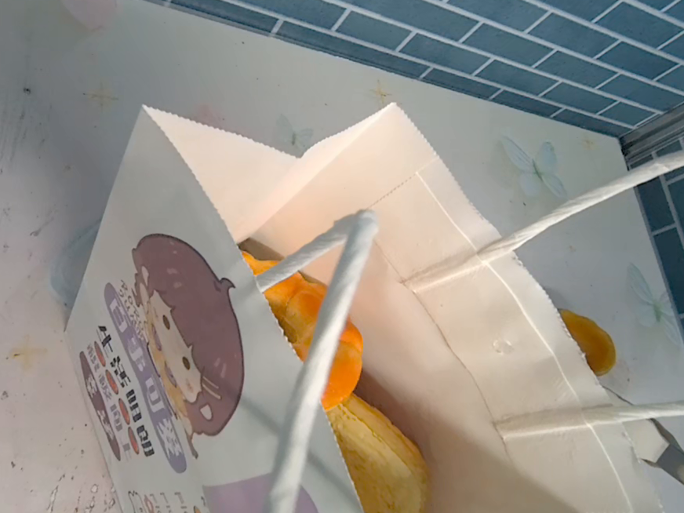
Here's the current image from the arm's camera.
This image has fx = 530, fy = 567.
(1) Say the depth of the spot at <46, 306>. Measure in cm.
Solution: 36.8 centimetres
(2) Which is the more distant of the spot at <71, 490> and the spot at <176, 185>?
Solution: the spot at <71, 490>
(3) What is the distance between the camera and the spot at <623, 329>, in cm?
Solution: 79.0 centimetres
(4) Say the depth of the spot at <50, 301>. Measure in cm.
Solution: 37.0 centimetres
